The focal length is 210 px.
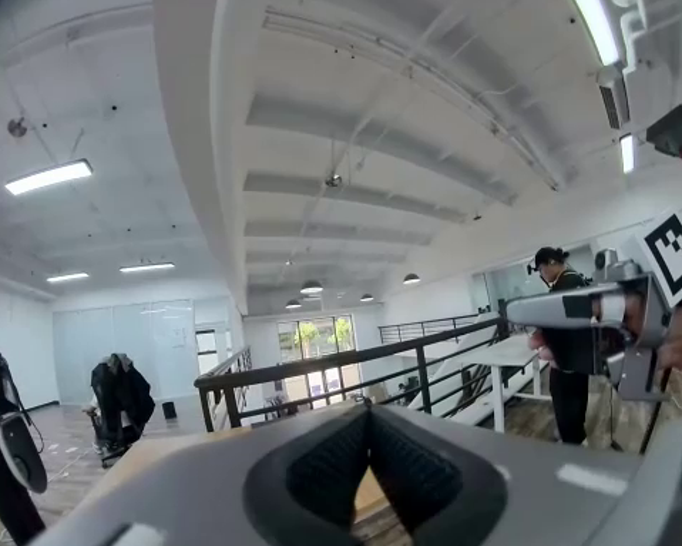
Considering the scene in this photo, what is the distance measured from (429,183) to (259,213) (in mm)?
3380

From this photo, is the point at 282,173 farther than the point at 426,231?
No

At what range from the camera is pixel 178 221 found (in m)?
3.851

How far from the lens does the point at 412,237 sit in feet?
19.916

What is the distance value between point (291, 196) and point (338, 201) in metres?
0.918

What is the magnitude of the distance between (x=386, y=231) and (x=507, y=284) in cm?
411.1

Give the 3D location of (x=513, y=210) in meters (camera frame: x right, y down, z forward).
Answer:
(4.043, -1.657, 4.198)

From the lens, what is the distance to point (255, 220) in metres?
4.513

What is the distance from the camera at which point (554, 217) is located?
3353mm

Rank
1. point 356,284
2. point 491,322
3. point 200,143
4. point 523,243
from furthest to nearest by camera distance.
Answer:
point 356,284
point 523,243
point 491,322
point 200,143

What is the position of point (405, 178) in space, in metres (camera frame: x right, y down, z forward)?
(1.125, -1.747, 3.736)

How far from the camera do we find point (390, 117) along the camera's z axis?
2394 mm

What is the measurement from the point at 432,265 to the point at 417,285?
31.19 inches

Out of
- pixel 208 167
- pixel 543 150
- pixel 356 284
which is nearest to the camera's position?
pixel 208 167

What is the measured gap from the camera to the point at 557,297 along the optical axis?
12.9 cm

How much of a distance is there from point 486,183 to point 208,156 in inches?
179.83

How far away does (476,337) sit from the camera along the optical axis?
12.516ft

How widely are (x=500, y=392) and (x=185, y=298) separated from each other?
608.8 cm

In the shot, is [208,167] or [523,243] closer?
[208,167]

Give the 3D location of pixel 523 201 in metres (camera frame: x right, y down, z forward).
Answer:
(4.171, -1.842, 3.978)

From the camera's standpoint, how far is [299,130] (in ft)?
7.518

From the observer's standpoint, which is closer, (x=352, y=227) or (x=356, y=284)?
(x=352, y=227)

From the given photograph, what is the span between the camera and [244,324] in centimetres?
640.5
